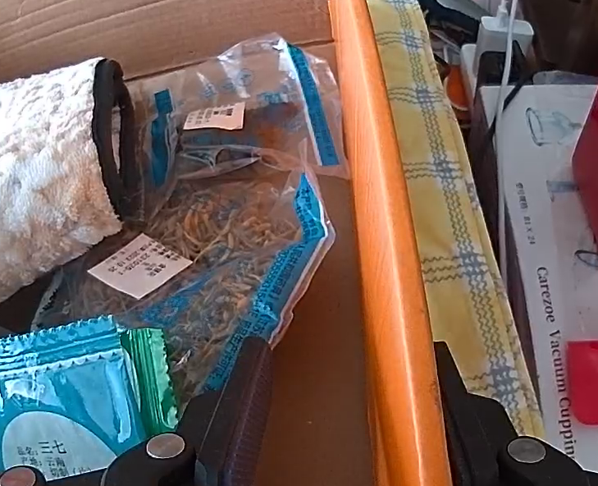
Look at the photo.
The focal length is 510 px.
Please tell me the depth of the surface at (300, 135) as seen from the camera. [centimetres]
Close to 20.9 cm.

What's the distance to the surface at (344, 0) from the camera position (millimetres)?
Roughly 132 mm.

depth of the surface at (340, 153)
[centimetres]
The depth is 20.4 cm.

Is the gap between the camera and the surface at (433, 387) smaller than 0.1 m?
yes

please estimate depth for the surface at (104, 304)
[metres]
That's 0.157 m.

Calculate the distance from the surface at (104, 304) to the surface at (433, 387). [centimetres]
roughly 12.0 cm

